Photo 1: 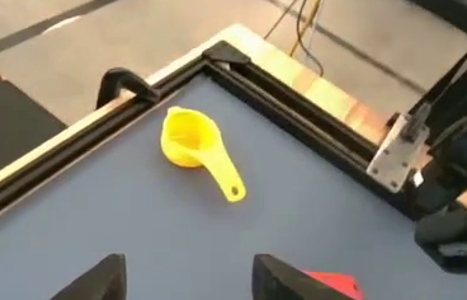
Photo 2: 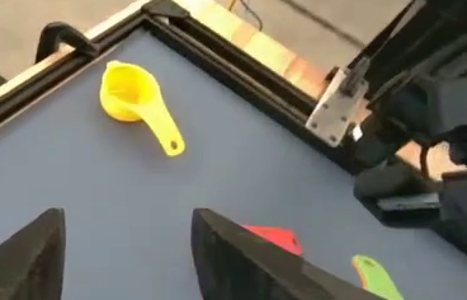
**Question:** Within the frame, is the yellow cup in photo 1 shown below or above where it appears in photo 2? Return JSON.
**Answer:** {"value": "below"}

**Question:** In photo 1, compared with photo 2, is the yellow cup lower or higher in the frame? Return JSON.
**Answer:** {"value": "lower"}

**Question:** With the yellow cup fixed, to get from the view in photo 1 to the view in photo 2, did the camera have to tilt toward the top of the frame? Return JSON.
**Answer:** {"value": "no"}

